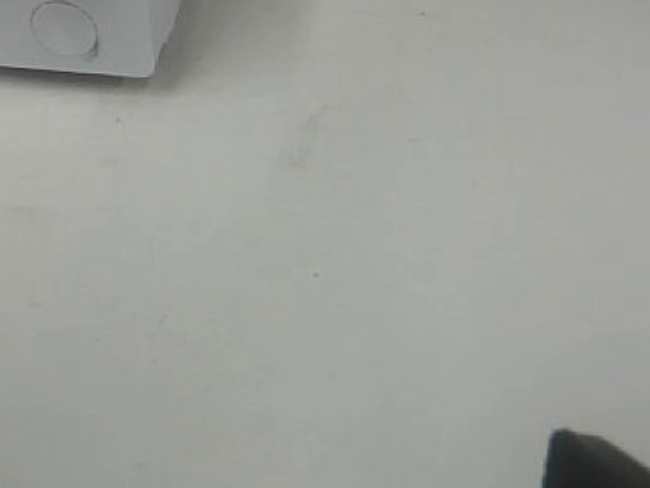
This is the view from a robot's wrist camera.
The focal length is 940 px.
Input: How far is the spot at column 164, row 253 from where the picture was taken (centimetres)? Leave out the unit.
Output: 45.5
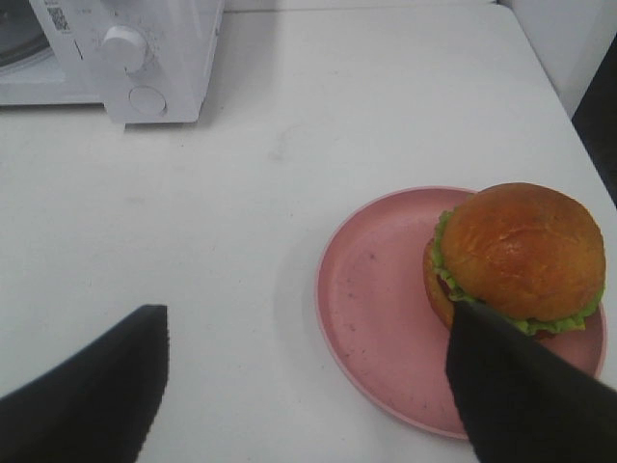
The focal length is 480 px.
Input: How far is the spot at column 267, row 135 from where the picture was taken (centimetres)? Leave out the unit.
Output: 51.8
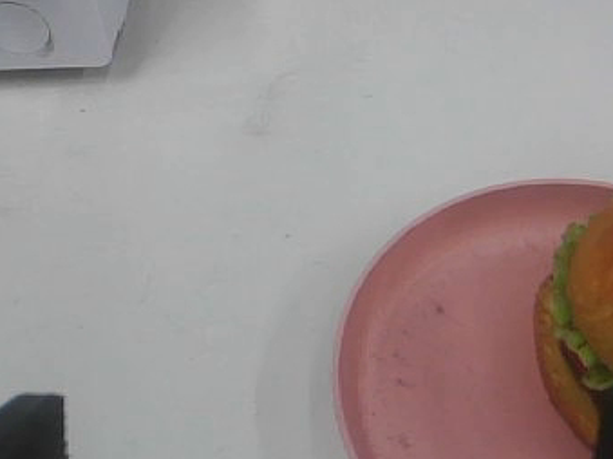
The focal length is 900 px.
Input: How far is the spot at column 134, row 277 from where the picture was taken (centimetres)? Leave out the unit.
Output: 44.0
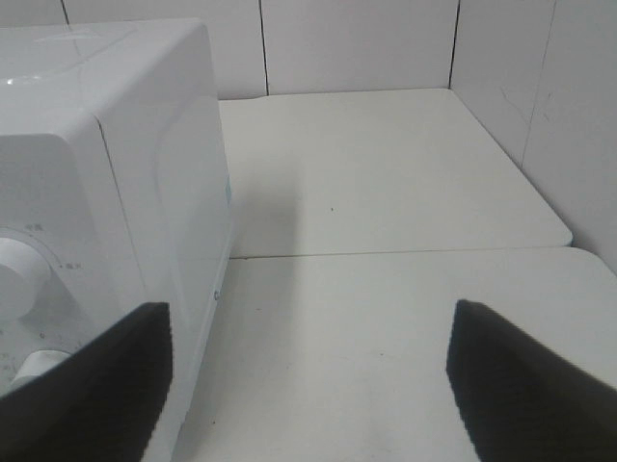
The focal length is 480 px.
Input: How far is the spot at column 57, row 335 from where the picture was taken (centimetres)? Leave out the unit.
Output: 25.9
